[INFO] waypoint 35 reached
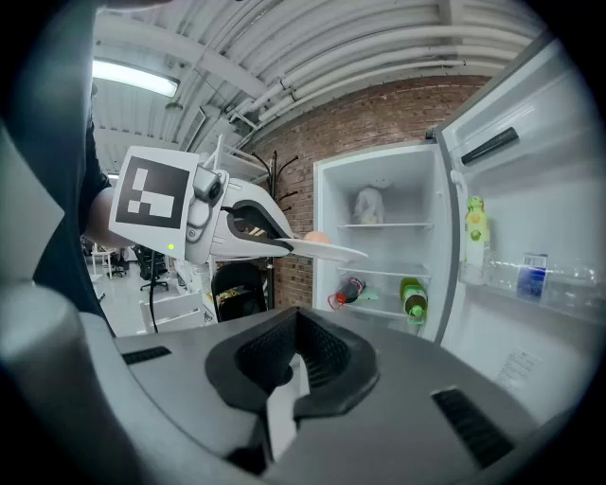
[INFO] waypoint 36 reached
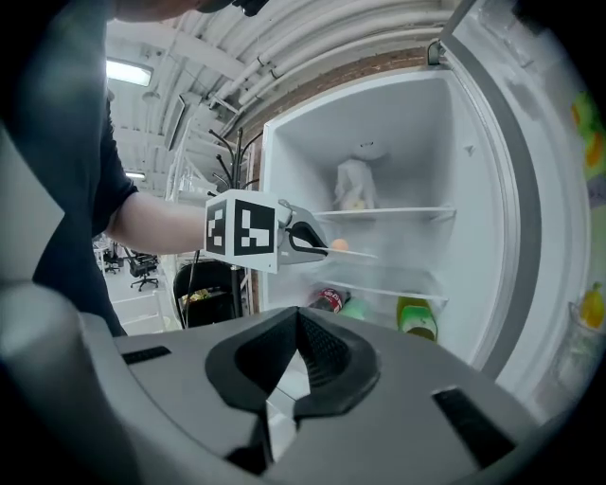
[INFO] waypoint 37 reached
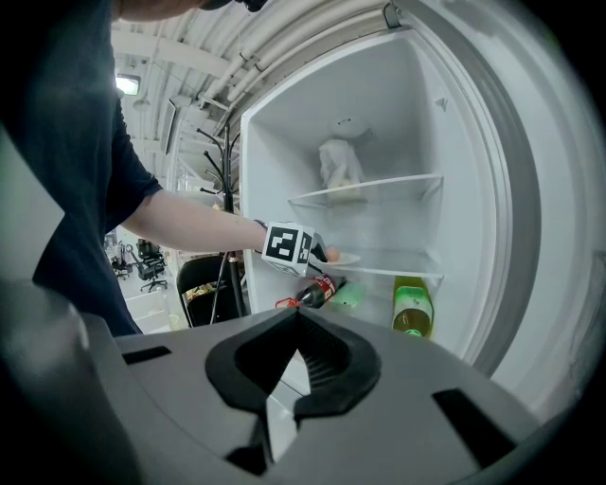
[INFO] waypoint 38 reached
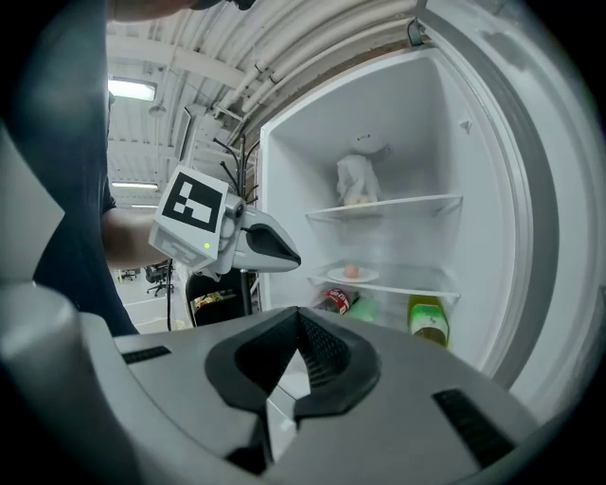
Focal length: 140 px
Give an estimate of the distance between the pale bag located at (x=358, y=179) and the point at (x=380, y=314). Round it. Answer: 55 cm
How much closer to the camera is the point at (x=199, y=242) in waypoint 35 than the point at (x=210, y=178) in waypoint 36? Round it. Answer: 106 cm
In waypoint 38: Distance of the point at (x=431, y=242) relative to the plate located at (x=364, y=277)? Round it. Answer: 32 cm
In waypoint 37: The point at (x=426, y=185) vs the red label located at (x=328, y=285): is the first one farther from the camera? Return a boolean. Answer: false
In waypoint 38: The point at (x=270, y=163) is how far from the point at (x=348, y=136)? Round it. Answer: 24 cm
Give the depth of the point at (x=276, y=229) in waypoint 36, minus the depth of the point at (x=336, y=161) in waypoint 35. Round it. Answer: -35 cm
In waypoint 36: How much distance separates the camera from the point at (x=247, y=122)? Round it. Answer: 140 cm
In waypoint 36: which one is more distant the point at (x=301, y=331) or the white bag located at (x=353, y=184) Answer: the white bag located at (x=353, y=184)
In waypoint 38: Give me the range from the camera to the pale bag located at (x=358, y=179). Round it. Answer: 43 cm
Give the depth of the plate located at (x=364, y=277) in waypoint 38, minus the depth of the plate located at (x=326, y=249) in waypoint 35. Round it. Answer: 19 cm
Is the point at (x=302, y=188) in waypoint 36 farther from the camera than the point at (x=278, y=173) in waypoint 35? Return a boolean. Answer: false
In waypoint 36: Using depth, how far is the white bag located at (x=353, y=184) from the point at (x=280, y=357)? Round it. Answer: 49 cm
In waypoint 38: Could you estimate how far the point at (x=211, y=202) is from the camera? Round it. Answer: 13 cm
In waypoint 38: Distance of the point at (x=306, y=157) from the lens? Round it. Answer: 47 cm
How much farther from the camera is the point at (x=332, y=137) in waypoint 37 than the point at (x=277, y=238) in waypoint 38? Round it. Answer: 21 cm
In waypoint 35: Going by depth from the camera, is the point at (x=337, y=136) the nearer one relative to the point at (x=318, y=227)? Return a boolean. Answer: false
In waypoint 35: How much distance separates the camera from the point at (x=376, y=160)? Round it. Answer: 45 cm
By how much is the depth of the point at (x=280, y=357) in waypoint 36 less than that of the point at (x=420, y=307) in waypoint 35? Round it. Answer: 33 cm
